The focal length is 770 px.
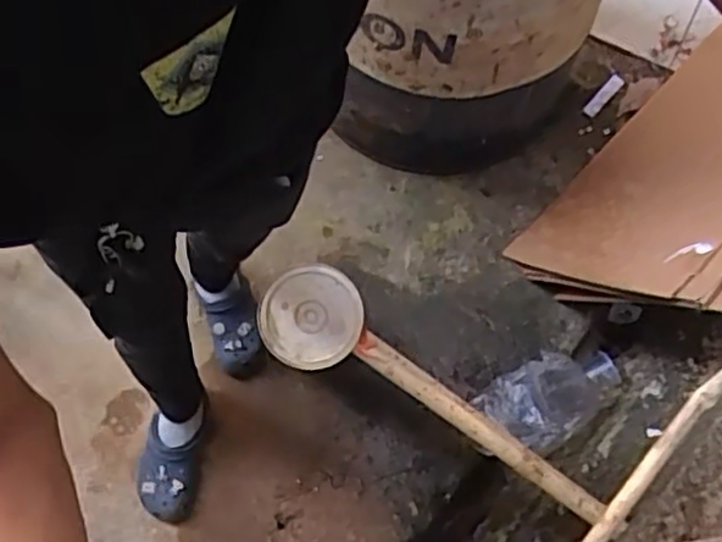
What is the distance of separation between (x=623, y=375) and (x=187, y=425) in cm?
89.8

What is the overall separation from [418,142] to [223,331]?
0.56m

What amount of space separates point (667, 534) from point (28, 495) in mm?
1026

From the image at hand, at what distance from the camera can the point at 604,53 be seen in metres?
1.87

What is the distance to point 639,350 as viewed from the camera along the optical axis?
1.70 m

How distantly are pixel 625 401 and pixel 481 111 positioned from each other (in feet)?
2.12

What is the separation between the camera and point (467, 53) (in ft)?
4.23

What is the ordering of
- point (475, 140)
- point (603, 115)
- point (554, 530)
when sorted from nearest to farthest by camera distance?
point (554, 530), point (475, 140), point (603, 115)

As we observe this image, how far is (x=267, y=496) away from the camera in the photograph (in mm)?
1451

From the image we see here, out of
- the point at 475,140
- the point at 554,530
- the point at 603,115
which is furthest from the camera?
the point at 603,115

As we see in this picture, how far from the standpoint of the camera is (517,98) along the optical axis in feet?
5.06

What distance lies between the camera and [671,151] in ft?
5.36

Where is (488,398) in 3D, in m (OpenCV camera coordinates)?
(0.250, 0.250, 1.528)

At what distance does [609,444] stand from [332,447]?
0.53 m

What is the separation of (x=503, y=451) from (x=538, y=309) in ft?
1.36

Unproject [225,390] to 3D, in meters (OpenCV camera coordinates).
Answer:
(-0.267, 0.233, 1.506)

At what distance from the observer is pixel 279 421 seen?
4.937ft

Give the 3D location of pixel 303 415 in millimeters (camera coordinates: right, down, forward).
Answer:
(-114, 283, 1512)

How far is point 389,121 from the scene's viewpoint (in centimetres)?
160.3

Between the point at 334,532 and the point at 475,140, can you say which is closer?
the point at 334,532

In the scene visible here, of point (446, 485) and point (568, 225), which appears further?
point (568, 225)

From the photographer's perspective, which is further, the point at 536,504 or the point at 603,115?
the point at 603,115

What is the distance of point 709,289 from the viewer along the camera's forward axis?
4.036 ft
